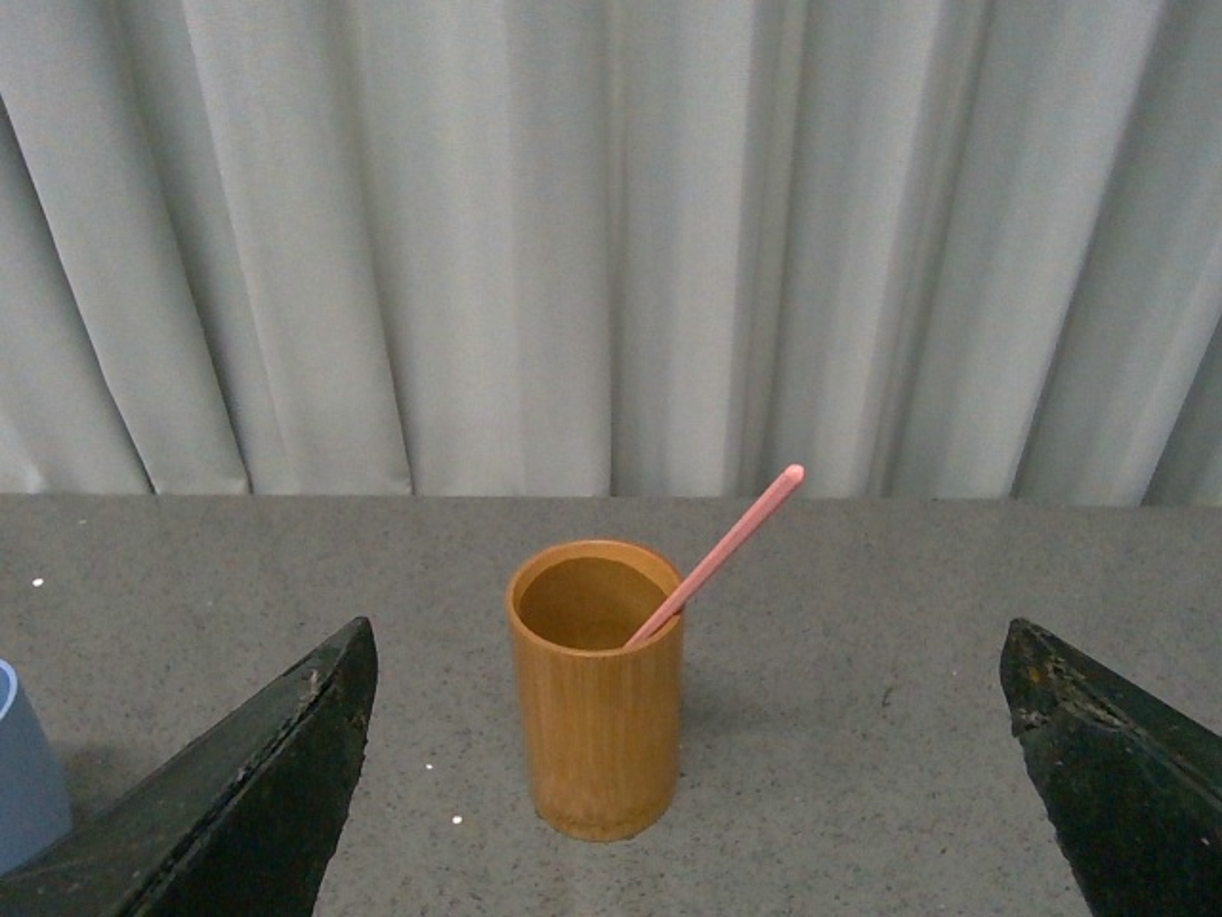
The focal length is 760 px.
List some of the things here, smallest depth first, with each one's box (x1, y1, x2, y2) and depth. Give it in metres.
1. pink straw: [624, 464, 804, 648], 0.279 m
2. orange cup: [506, 541, 684, 841], 0.331 m
3. blue cup: [0, 661, 71, 873], 0.340 m
4. gray curtain: [0, 0, 1222, 504], 0.561 m

